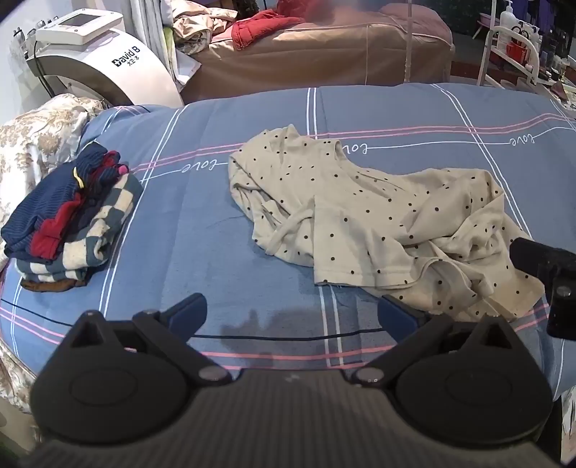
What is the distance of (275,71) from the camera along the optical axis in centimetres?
102.3

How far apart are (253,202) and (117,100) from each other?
740mm

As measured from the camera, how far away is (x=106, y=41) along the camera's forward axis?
60.7 cm

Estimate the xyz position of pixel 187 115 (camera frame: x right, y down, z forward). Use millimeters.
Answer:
(-228, -257, 520)

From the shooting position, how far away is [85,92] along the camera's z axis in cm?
60.7

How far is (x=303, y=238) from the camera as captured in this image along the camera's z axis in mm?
302

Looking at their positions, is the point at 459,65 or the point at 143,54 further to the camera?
the point at 459,65

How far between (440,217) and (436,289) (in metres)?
0.073

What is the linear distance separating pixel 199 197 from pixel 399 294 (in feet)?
1.004

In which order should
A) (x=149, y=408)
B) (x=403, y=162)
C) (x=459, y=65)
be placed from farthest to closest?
(x=459, y=65) > (x=403, y=162) > (x=149, y=408)

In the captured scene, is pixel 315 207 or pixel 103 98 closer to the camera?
pixel 315 207

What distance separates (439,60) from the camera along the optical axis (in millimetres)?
927

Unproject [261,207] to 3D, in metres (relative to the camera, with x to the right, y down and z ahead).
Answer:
(-0.038, -0.031, 0.349)

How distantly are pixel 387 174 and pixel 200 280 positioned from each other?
0.938ft

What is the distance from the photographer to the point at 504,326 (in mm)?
67

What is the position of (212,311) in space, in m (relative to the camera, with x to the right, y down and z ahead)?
(-0.088, 0.092, 0.284)

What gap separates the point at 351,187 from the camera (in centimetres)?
33.2

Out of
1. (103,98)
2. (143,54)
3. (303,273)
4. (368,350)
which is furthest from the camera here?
(143,54)

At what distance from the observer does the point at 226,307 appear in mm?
286

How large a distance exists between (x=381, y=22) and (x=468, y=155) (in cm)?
92.6

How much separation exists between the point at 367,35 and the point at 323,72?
0.878 ft

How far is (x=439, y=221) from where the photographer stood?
0.242 metres

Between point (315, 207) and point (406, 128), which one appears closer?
point (315, 207)
